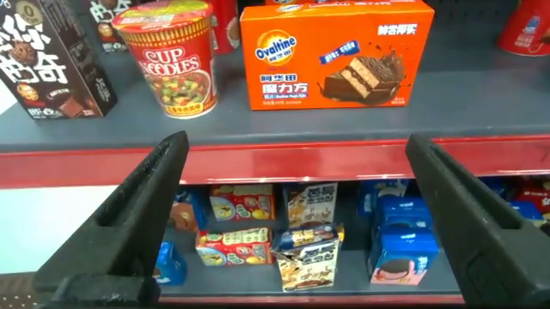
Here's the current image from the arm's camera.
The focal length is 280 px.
Input: Determine whether the orange box at 334,52 is positioned farther from the camera than point 465,190.
Output: Yes.
Input: Judging from the image, how far is the orange box at 334,52 from the noodle cup at 165,56, in mm? Reply in plain English.
Output: ~161 mm
Input: Can you tell how far the noodle cup at 165,56 is from the camera, in mm? Reply in plain English.
Output: Roughly 263 mm.
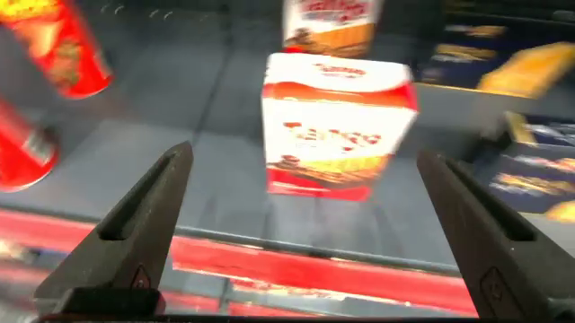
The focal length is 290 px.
Input: Determine whether the wafer box at 337,126 is positioned farther from the camera than point 57,286.
Output: Yes.
Input: Judging from the image, how far is point 462,296 from point 341,39, in mm? Reply in plain English.
Output: ~344 mm
Input: Can you tell how far point 216,38 is from the camera, in mm? Reply in plain English.
Output: Roughly 454 mm.
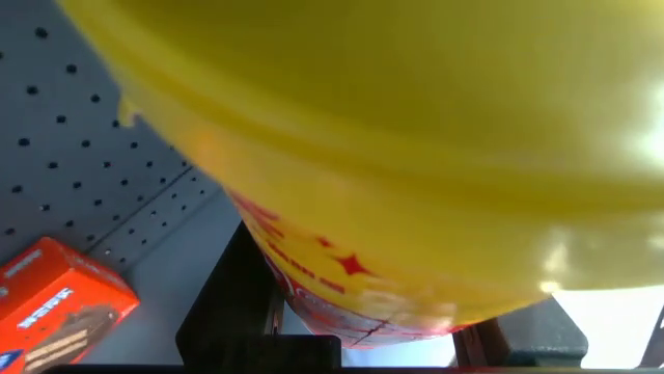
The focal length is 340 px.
Input: Determine whether the orange box at 57,312 is positioned farther from the camera than point 146,210.
Output: No.
Input: Judging from the image, how far is point 192,212 from point 153,232, in mm? Reply in plain English.
Output: ~44 mm
Input: Can you tell how far point 153,232 is from the camera, in mm? Reply in plain English.
Output: Roughly 337 mm.
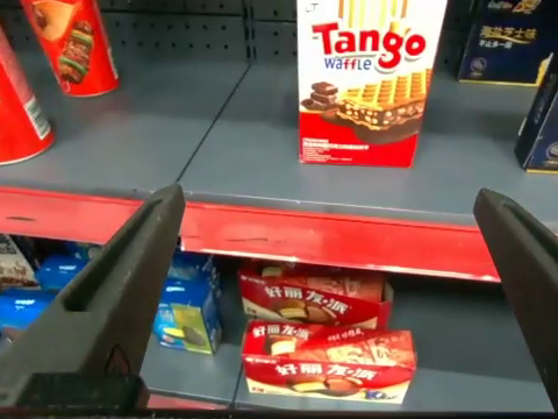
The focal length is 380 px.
Input: Determine whether point 509,118 is positioned farther from the camera than the wafer box at 367,79.
Output: Yes.
Input: Judging from the image, how far is point 40,272 from the wafer box at 367,79, in mm? Reply in plain English.
Output: ~596 mm
Input: Can you tell how far point 216,85 is from the camera, in mm? Reply in plain English.
Output: Roughly 478 mm.
